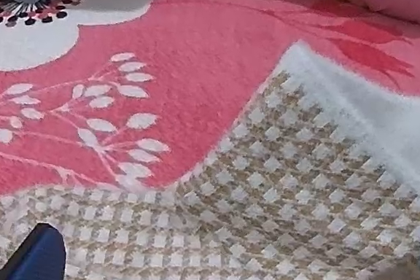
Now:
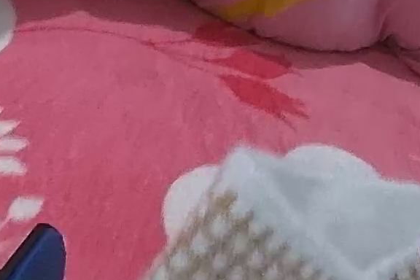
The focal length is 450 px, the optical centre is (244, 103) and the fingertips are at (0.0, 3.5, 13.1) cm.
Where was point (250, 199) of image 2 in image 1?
[301, 79]
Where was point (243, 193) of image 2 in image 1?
[295, 74]
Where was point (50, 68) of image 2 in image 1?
[180, 28]
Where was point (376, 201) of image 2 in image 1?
out of view
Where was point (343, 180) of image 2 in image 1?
[419, 105]
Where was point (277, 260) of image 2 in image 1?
[325, 137]
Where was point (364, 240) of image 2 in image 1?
out of view
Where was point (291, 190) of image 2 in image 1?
[358, 100]
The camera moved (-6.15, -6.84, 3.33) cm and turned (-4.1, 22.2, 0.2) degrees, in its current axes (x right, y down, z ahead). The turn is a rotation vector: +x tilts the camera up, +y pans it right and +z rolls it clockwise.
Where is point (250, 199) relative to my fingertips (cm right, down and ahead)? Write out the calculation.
Same point in image 1: (301, 79)
Lens distortion: small
Corrected for the turn = (301, 79) rotated by (4.1, -22.2, -0.2) degrees = (123, 45)
Parallax in y = 45 - 199 = -154 px
Pixels from centre = 45 - 103 = -58 px
Depth = (focal length * move down - pixels from centre * move ahead) / parallax = (450 * (-6.84) - (-58) * 3.33) / (-154) = (-3078 - (-193.14)) / (-154) = -2884.86 / (-154) = 18.7 cm
Right of the camera = (x - centre x) * depth / focal length = (250 - 244) * 18.7 / 450 = 0.2 cm
Down from the camera = (y - centre y) * depth / focal length = (199 - 103) * 18.7 / 450 = 4.0 cm
Offset = (right, down, depth) - fingertips = (0.2, 4.0, 18.7) - (0.0, 3.5, 13.1) = (0.2, 0.5, 5.6) cm
Between the fingers? no
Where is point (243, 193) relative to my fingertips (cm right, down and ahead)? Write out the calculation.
Same point in image 1: (295, 74)
Lens distortion: small
Corrected for the turn = (295, 74) rotated by (4.1, -22.2, -0.2) degrees = (117, 40)
Parallax in y = 40 - 193 = -153 px
Pixels from centre = 40 - 103 = -63 px
Depth = (focal length * move down - pixels from centre * move ahead) / parallax = (450 * (-6.84) - (-63) * 3.33) / (-153) = (-3078 - (-209.79)) / (-153) = -2868.21 / (-153) = 18.7 cm
Right of the camera = (x - centre x) * depth / focal length = (243 - 244) * 18.7 / 450 = 0.0 cm
Down from the camera = (y - centre y) * depth / focal length = (193 - 103) * 18.7 / 450 = 3.7 cm
Offset = (right, down, depth) - fingertips = (0.0, 3.7, 18.7) - (0.0, 3.5, 13.1) = (0.0, 0.2, 5.6) cm
Between the fingers? no
